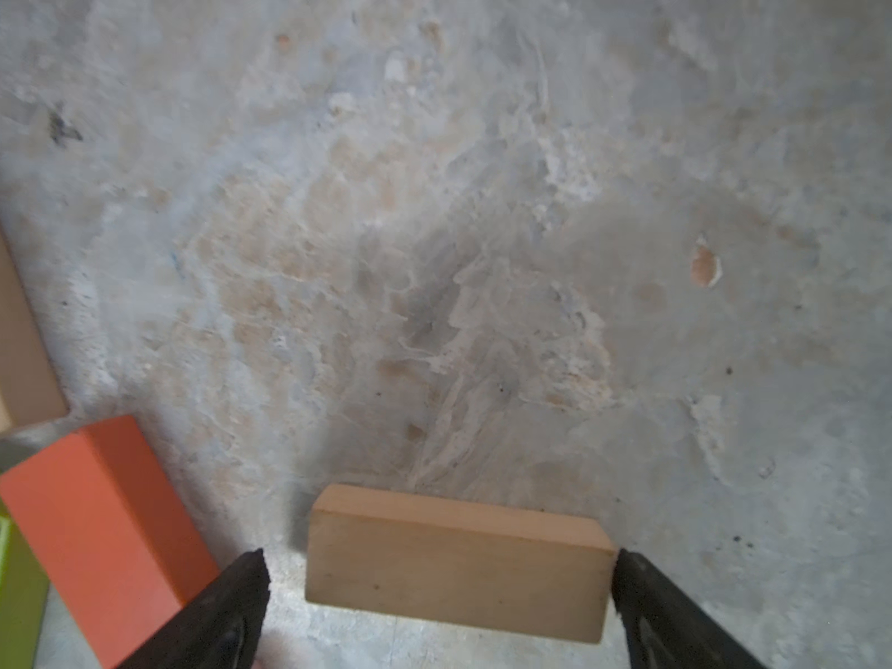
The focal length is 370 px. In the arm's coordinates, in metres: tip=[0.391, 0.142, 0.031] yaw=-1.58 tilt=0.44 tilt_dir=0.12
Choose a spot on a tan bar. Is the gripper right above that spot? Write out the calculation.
Tan bar: pixel (460, 570)
Spot straight below the gripper: (434, 575)
Gap right in the image ≈ 0.006 m
Gap up in the image ≈ 0.003 m
Image right, in the arm's axes = (cos(yaw), sin(yaw)) = (cos(-1.58), sin(-1.58)) = (-0.009, -1.000)
Image up, in the arm's axes = (-sin(yaw), cos(yaw)) = (1.000, -0.009)
Move = gap right · image right + gap up · image up = 0.006 · (-0.009, -1.000) + 0.003 · (1.000, -0.009) = (0.003, -0.006) m
Goal = tip + move = (0.391, 0.142) + (0.003, -0.006) = (0.394, 0.136) m
Distance to move = √(0.003² + (-0.006)²) = 0.007 m
Lined up (within 0.02 m)? 0.007 < 0.02, so yes
